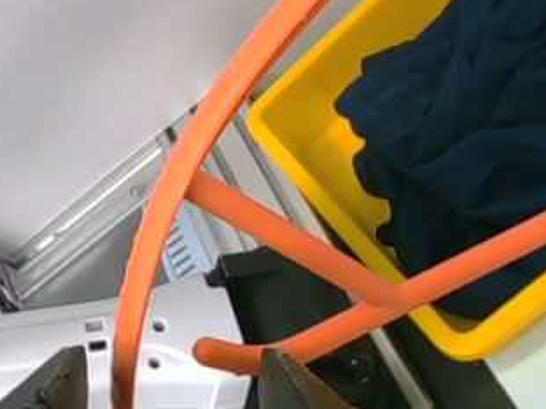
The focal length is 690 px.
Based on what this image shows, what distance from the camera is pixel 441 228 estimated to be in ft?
1.320

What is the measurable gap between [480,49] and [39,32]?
31.8cm

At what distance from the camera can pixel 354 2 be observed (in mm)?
605

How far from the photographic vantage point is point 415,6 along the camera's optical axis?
514mm

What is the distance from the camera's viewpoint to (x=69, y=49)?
544 millimetres

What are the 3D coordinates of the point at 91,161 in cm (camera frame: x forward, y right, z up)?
(63.0, -16.9, 4.0)

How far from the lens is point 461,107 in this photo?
15.68 inches

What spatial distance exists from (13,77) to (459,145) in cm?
35.1

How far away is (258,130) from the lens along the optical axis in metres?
0.500

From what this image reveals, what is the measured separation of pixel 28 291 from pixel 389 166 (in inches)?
15.01

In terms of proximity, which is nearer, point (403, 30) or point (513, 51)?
point (513, 51)

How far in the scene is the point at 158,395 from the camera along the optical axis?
0.975 ft

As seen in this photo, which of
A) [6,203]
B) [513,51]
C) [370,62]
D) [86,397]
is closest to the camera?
[86,397]

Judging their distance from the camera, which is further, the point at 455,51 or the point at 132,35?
the point at 132,35

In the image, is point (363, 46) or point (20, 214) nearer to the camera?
point (363, 46)

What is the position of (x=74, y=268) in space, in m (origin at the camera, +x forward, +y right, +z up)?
(0.621, -0.186, -0.059)

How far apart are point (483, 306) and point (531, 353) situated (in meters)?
0.047

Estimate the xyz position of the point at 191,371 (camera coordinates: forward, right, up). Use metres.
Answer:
(0.298, -0.036, -0.074)

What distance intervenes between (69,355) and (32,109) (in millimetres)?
478

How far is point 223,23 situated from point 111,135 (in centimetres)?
13.8

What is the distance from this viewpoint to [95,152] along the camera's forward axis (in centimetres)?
62.5

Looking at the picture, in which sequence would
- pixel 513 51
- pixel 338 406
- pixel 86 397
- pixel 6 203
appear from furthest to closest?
pixel 6 203
pixel 513 51
pixel 86 397
pixel 338 406

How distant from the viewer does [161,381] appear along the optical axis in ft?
0.964
